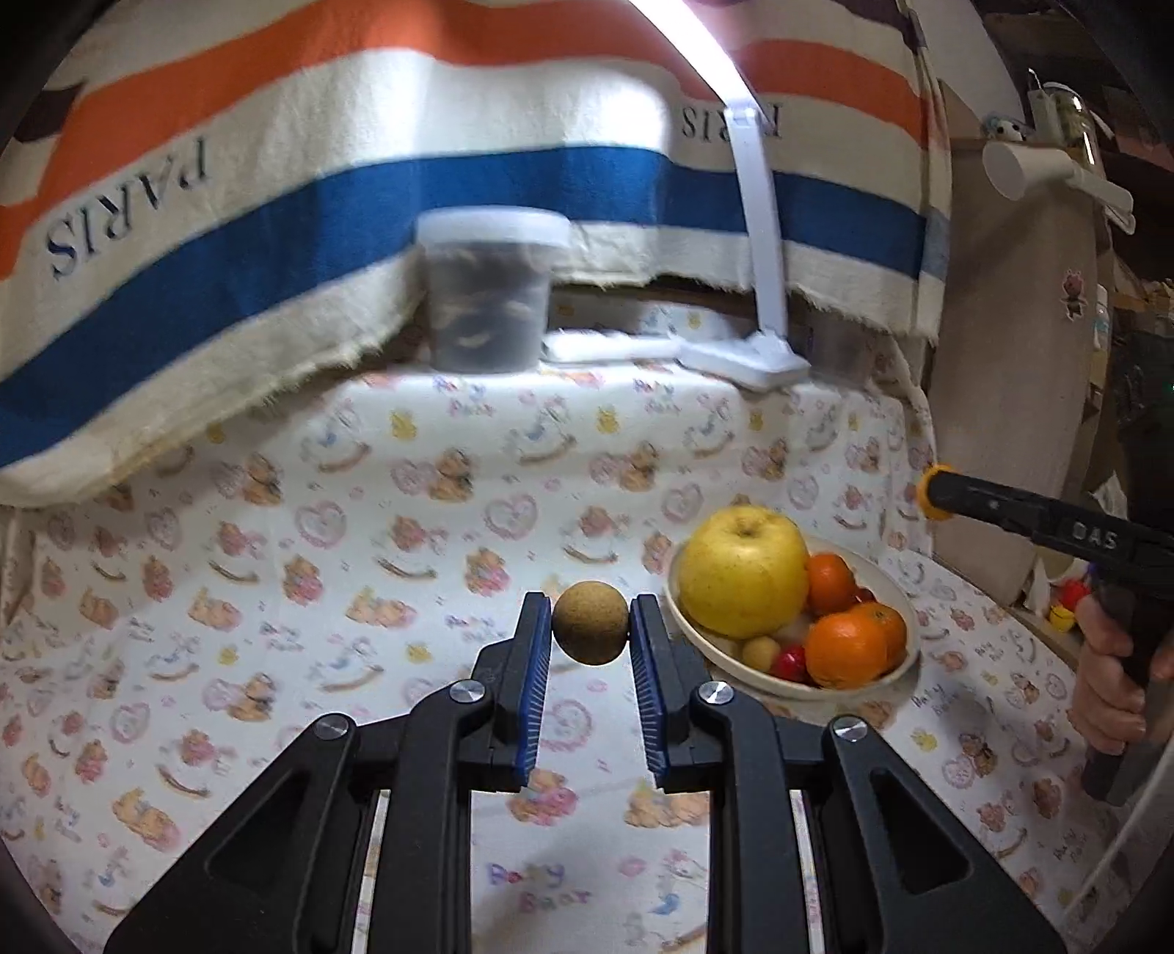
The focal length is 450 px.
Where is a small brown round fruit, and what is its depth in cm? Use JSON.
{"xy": [588, 621], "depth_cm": 11.8}
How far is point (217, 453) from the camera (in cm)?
22.0
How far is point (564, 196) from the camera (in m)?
0.28
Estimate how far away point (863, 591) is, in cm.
28.6
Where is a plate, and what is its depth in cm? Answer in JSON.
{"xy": [715, 647], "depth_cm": 22.8}
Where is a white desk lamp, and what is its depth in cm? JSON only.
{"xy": [760, 362], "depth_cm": 32.4}
